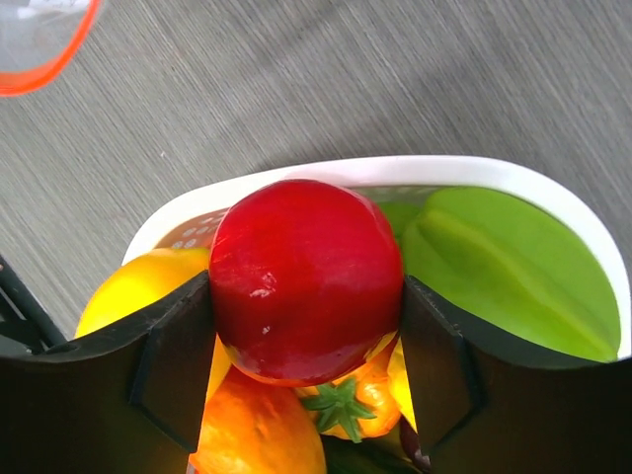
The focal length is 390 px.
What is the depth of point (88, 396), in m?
0.06
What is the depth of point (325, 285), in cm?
11.8
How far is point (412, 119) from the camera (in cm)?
23.6
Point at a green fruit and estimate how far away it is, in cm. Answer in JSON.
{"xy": [504, 268], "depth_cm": 13.8}
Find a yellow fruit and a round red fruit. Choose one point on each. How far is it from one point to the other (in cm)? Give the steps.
Yellow fruit: at (139, 290), depth ≈ 15.2 cm
Round red fruit: at (301, 281), depth ≈ 11.8 cm
Offset in the image plane ≈ 6.6 cm
Depth offset = 15.2 - 11.8 = 3.4 cm
Distance = √(offset in the image plane² + depth offset²) = √(6.6² + 3.4²) = 7.4 cm
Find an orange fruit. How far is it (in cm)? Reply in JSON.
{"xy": [258, 434], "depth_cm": 18.2}
